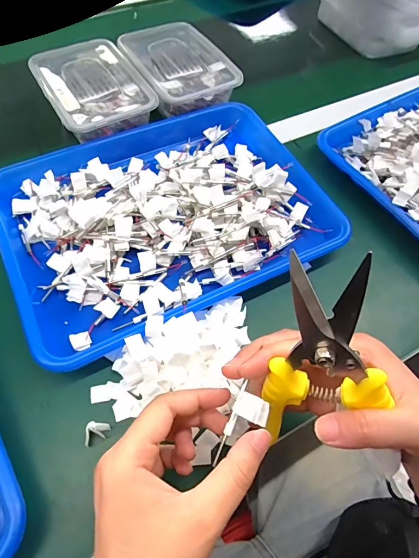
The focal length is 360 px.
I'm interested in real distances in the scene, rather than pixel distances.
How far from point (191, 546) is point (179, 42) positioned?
1.844ft

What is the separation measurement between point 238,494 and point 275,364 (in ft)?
0.228

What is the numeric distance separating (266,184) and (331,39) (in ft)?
1.509

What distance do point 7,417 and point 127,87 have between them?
38.6 cm

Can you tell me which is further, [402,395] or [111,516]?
[402,395]

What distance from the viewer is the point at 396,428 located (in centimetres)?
18.7

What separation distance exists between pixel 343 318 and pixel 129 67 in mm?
445

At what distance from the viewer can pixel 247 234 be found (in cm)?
36.8

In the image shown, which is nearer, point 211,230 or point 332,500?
point 211,230

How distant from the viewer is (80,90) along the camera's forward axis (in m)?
0.441

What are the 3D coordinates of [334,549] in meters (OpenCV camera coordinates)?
(0.129, 0.278, 0.373)

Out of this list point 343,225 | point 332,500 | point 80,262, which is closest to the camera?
point 80,262

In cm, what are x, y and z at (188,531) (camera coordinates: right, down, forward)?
(-1.0, 12.1, 17.4)

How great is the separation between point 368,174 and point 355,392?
321mm

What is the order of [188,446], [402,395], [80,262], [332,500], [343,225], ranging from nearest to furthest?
[402,395]
[188,446]
[80,262]
[343,225]
[332,500]

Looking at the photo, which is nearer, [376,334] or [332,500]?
[376,334]

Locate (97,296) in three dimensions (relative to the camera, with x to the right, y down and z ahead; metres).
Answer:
(-0.107, 0.017, 0.347)

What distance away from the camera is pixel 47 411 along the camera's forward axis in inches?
12.02

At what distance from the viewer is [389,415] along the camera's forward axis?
7.54 inches

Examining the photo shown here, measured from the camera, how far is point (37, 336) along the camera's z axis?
30.8 centimetres

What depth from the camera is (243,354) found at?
0.732 feet

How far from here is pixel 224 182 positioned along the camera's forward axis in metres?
0.401

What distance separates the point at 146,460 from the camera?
19.2 centimetres
